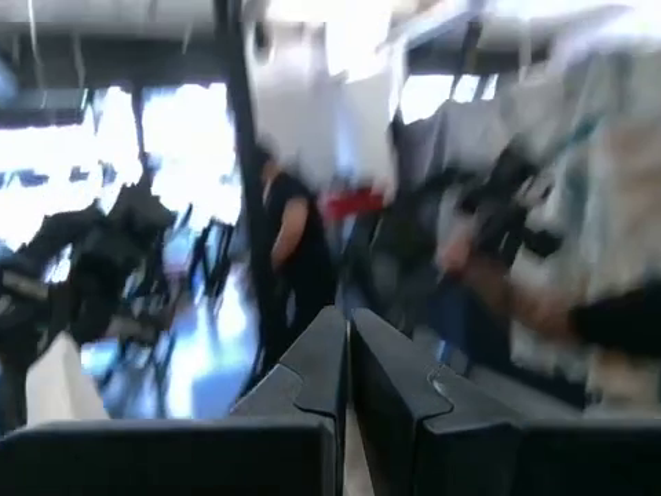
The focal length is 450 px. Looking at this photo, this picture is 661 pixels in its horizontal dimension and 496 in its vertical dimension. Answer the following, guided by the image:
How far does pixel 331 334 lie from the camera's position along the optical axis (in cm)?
8.8

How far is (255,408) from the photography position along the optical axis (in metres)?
0.059

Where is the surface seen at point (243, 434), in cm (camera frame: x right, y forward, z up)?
(-0.7, 3.5, -1.5)

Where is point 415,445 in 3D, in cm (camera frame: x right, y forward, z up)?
(1.1, 6.0, -2.7)

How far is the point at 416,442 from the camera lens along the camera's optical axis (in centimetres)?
6.0

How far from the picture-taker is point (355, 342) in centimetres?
8.9

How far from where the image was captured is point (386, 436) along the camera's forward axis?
73 mm

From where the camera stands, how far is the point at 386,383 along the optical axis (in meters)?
0.072

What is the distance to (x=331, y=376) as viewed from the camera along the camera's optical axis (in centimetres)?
7.0

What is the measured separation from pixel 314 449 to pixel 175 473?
12 millimetres

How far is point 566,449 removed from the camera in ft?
0.119

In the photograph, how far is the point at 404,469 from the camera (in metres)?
0.065

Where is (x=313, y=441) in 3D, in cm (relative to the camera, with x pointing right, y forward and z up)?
(-0.1, 3.5, -1.5)
